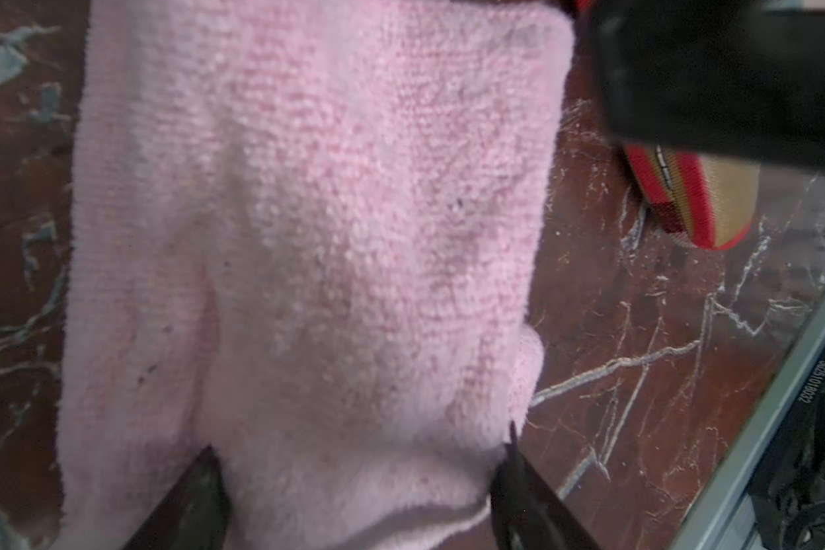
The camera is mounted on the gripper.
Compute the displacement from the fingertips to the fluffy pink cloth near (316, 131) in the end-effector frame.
1 cm to the left, then 7 cm up, then 1 cm forward.

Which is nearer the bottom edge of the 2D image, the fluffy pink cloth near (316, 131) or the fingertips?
The fingertips.

